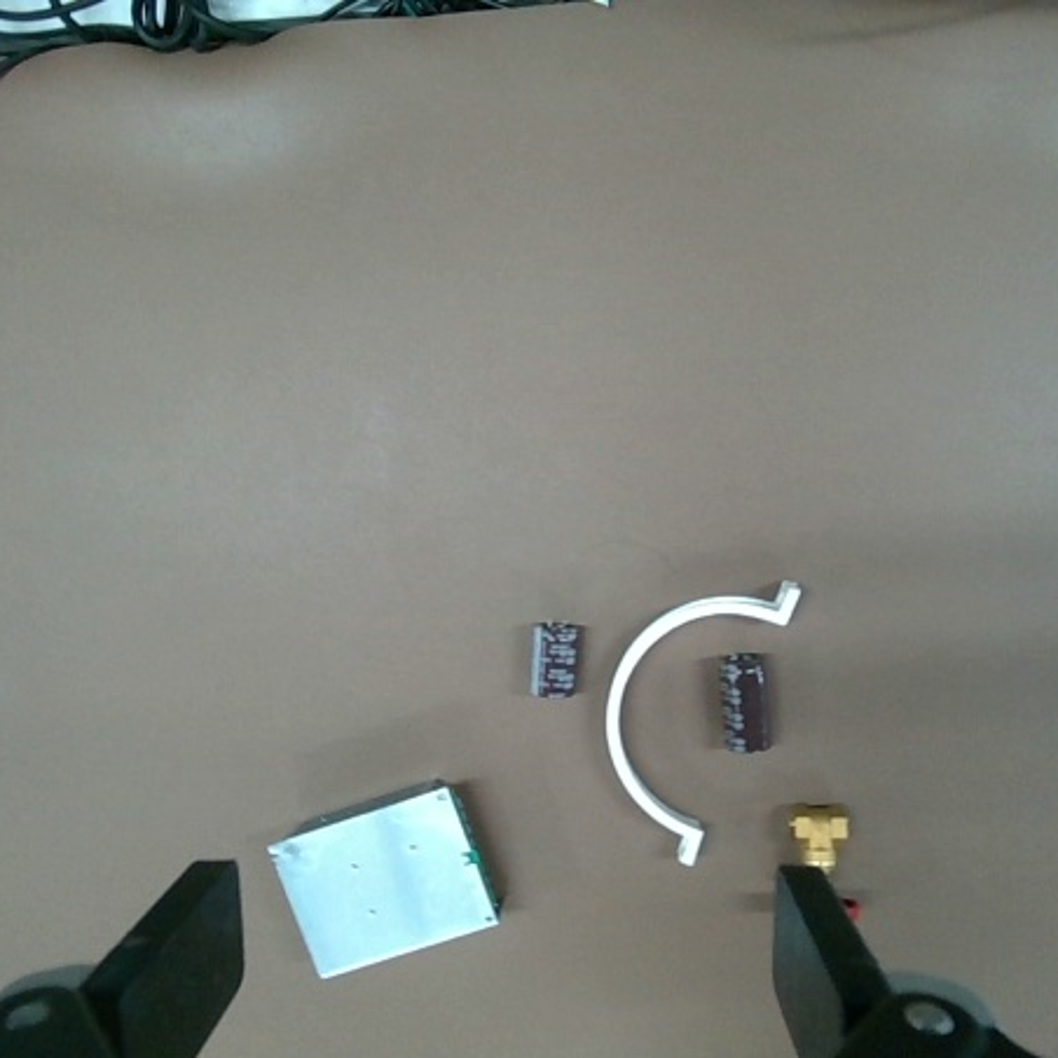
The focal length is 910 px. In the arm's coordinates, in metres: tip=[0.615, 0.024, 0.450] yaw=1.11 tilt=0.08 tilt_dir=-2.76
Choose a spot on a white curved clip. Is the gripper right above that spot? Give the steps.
White curved clip: at (778, 609)
Where the gripper would land: (589, 637)
Offset right in the image ~ 0.123 m
Offset up in the image ~ 0.020 m
Image right, in the arm's axes = (cos(yaw), sin(yaw)) = (cos(1.11), sin(1.11)) = (0.445, 0.896)
Image up, in the arm's axes = (-sin(yaw), cos(yaw)) = (-0.896, 0.445)
Move = offset right * image right + offset up * image up = 0.123 * (0.445, 0.896) + 0.020 * (-0.896, 0.445) = (0.037, 0.119) m
New position = tip + move = (0.615, 0.024) + (0.037, 0.119) = (0.652, 0.143) m
Distance to move = sqrt(0.037**2 + 0.119**2) = 0.125 m
Lined up (within 0.02 m)? 0.125 >= 0.02, so no
